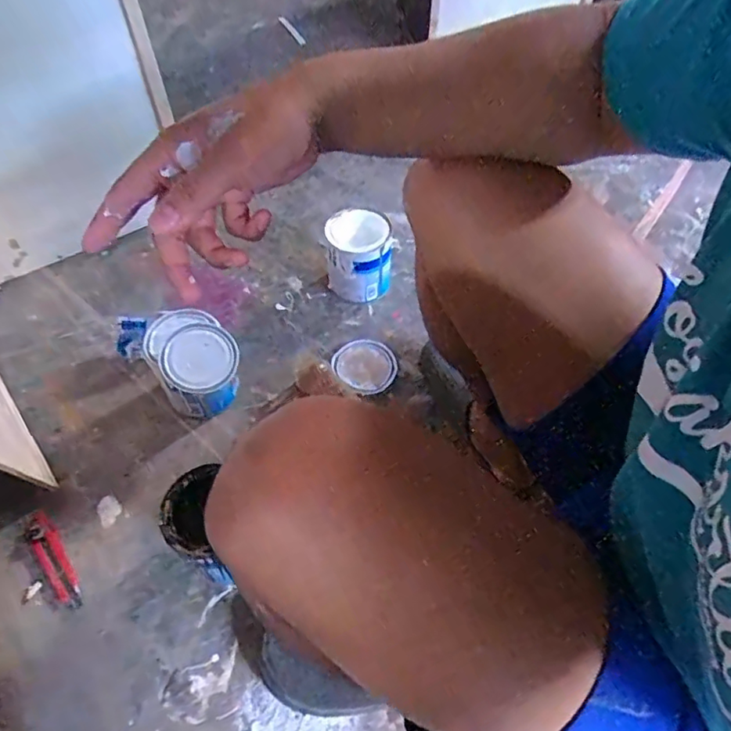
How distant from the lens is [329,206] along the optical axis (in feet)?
3.502

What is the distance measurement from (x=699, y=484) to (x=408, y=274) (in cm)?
76.5

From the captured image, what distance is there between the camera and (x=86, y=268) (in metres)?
1.006

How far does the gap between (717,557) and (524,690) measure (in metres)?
0.146

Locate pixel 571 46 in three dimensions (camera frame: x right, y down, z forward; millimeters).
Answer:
(150, -233, 402)

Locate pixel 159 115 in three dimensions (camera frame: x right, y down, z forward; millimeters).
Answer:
(-381, -462, 1017)

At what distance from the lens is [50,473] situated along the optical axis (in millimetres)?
754

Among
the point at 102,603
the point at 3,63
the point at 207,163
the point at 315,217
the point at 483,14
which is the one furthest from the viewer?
the point at 483,14

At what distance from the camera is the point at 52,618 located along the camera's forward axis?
0.689 m

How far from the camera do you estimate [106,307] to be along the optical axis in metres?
0.957

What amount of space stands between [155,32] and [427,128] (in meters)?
1.062

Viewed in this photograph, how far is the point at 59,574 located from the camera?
71.7 cm

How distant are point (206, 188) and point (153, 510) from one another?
584mm

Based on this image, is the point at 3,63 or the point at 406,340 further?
the point at 406,340

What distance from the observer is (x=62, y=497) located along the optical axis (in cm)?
75.6

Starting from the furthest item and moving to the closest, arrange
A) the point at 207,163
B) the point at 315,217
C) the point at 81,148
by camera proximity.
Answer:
the point at 315,217
the point at 81,148
the point at 207,163

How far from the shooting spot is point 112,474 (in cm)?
79.3

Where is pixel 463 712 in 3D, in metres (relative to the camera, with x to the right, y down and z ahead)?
(0.057, 0.200, 0.317)

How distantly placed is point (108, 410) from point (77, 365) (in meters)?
0.084

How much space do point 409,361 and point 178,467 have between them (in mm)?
390

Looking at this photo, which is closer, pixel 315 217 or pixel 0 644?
pixel 0 644

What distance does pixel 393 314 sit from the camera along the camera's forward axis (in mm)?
957

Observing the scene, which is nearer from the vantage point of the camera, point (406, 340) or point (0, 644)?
point (0, 644)
